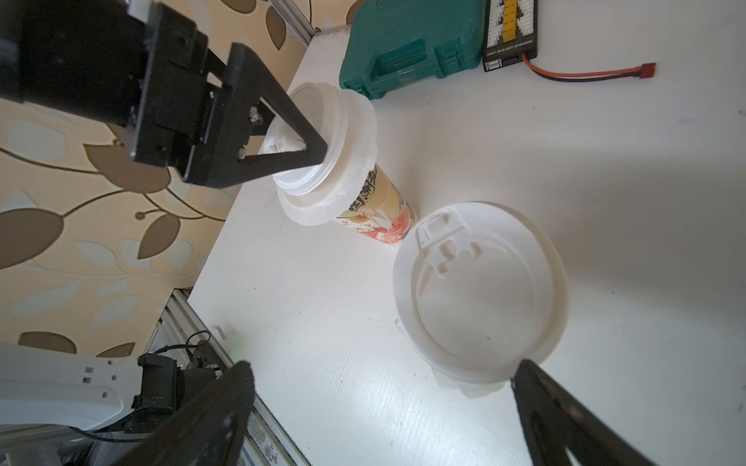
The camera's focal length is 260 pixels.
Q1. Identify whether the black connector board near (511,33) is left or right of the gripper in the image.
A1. Right, no doubt.

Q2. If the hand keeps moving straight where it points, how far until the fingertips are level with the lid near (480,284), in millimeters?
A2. Approximately 45 millimeters.

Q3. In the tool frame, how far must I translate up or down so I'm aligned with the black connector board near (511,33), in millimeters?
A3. Shift 152 millimeters up.

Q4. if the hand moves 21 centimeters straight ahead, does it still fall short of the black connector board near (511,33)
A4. Yes

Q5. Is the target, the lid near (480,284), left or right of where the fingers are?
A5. Right, as far as I can tell.

